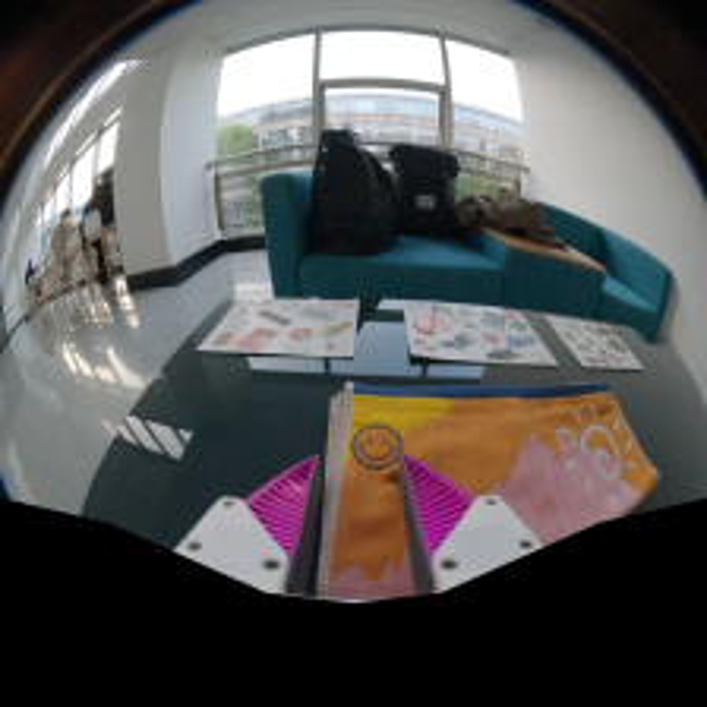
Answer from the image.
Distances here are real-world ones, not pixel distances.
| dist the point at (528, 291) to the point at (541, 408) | 25.2 in. |
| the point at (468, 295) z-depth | 29.0 in. |
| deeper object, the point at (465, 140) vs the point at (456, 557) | The point at (465, 140). |
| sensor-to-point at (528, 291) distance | 27.9 in. |
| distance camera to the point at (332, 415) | 9.6 in. |
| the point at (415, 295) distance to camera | 29.2 in. |
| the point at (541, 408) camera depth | 9.0 in. |
